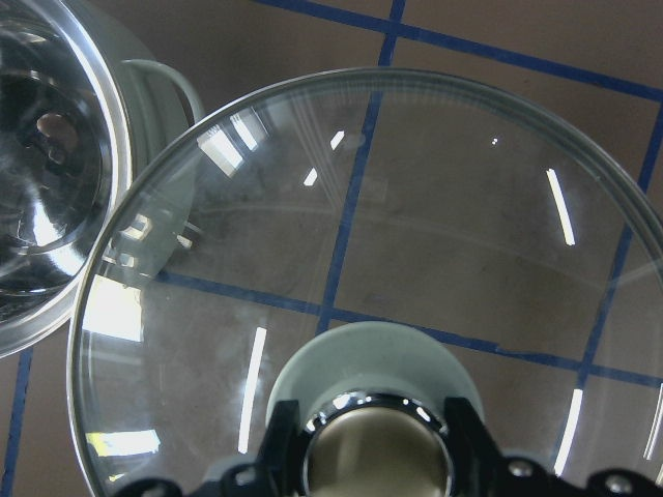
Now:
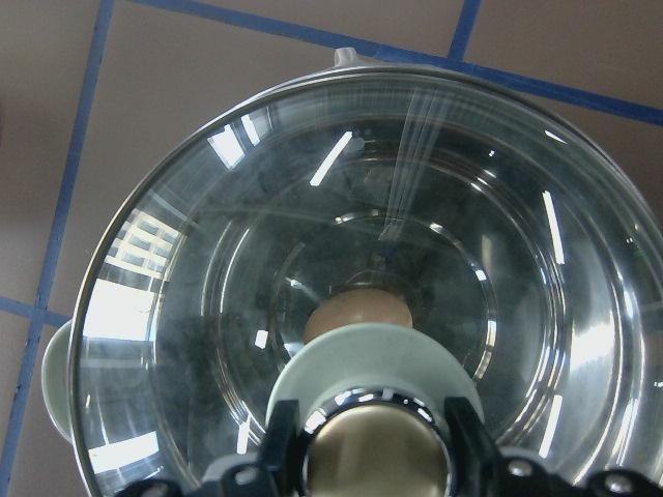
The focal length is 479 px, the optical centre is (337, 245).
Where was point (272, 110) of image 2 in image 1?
moved
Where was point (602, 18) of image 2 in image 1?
out of view
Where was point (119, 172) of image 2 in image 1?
out of view
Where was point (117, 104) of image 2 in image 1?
out of view
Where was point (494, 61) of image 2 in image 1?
out of view
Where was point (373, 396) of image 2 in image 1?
moved
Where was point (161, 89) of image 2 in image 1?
out of view
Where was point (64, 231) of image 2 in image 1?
out of view
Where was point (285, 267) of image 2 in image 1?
out of view
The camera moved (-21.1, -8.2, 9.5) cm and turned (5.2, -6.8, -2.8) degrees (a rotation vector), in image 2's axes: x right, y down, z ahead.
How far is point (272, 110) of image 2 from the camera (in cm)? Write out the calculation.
In image 1: it moved, so can't triangulate
Depth ≈ 19.1 cm
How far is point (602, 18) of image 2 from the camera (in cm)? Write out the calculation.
In image 1: out of view, so can't triangulate
Depth ≈ 30.0 cm
